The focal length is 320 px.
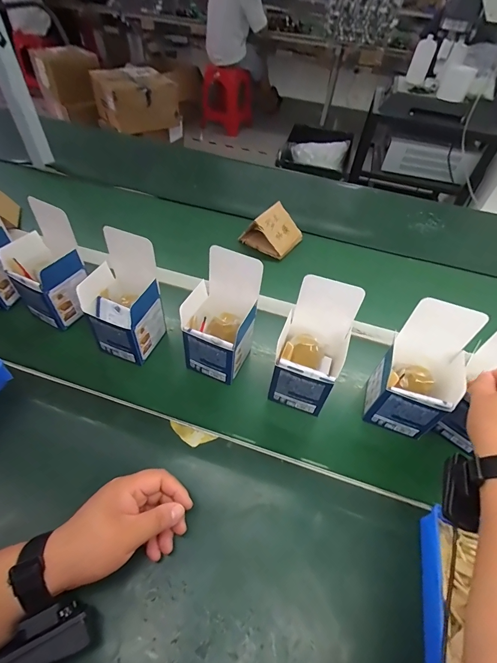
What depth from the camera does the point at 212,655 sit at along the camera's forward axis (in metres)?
0.309

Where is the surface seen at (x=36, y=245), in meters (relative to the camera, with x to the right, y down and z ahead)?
(-0.327, -0.133, 0.497)

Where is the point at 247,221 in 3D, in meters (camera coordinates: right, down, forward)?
(-0.004, -0.284, 0.829)

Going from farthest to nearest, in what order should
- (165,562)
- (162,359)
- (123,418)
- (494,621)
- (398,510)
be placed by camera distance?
1. (162,359)
2. (123,418)
3. (398,510)
4. (165,562)
5. (494,621)

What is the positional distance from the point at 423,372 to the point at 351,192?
1.017 m

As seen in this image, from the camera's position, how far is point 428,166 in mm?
2029

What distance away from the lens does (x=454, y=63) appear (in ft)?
5.634

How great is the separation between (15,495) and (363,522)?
43.5 cm

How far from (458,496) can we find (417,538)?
0.096 m

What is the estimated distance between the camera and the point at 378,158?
2171 millimetres

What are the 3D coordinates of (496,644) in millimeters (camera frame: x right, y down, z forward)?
(171, 216, 222)

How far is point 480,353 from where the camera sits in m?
0.451

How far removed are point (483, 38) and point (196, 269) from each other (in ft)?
6.583

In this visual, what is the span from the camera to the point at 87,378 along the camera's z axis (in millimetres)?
537

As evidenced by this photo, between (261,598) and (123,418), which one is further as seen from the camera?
(123,418)

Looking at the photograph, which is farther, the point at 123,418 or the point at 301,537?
the point at 123,418

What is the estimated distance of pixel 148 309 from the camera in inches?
19.35

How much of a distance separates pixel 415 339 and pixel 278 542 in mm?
313

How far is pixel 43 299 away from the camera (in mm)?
503

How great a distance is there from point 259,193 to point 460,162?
1.315 meters

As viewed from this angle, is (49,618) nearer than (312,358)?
Yes

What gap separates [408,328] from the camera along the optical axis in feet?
1.444

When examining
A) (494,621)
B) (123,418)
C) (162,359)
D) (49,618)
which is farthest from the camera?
(162,359)
